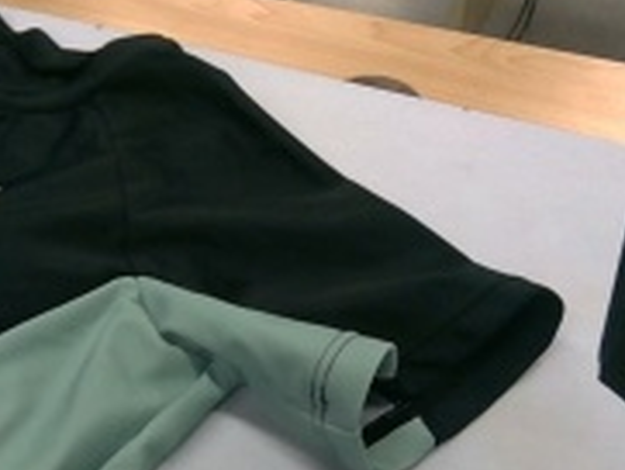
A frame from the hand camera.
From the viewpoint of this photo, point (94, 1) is 0.470m away.
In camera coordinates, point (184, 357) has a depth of 0.232m.
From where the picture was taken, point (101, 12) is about 0.461m away.
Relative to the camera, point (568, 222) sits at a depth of 0.307m.
